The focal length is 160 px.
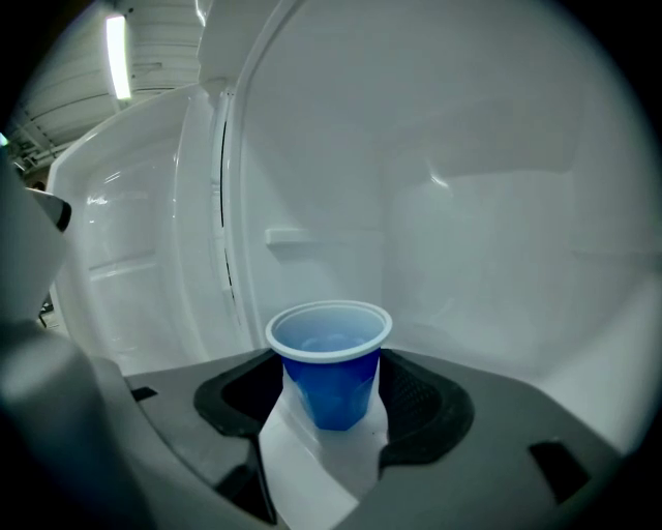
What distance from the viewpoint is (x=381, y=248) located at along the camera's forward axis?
0.580 ft

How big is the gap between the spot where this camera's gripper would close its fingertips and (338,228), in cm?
9.8

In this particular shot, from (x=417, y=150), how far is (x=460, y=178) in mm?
54

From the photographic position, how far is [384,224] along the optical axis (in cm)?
17.2

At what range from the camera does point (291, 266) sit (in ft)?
0.386

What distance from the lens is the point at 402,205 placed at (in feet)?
0.502

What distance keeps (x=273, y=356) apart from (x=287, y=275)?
0.198 ft

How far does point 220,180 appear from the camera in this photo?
0.303ft

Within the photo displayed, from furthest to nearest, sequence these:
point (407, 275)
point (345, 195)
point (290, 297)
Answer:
1. point (407, 275)
2. point (345, 195)
3. point (290, 297)

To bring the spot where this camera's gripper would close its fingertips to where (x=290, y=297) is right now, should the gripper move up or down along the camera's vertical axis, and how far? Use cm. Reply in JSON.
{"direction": "up", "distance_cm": 3.1}

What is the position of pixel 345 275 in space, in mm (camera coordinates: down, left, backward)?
(6, -14, -151)

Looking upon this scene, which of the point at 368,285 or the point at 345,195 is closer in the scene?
the point at 345,195

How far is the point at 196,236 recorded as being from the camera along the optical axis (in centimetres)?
9.5

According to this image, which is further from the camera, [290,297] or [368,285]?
[368,285]

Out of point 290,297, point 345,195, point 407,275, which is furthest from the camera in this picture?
point 407,275

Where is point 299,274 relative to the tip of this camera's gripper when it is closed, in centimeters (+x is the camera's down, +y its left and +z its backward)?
(-4.9, 1.9, -1.6)

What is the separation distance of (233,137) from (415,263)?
0.198 meters

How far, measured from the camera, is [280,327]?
8.6cm

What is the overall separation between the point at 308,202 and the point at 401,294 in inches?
5.56

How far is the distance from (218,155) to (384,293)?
0.712 feet

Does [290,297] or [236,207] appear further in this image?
[290,297]

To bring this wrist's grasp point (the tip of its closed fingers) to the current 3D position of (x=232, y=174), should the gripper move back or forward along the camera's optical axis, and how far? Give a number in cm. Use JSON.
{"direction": "back", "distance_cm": 2.0}

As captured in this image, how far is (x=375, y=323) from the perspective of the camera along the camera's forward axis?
0.279ft

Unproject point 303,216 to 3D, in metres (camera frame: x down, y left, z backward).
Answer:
(-0.042, 0.022, -0.119)

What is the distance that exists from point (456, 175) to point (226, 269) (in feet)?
0.706

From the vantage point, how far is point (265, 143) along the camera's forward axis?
0.093m

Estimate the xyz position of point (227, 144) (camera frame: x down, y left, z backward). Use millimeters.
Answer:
(-92, 77, -84)
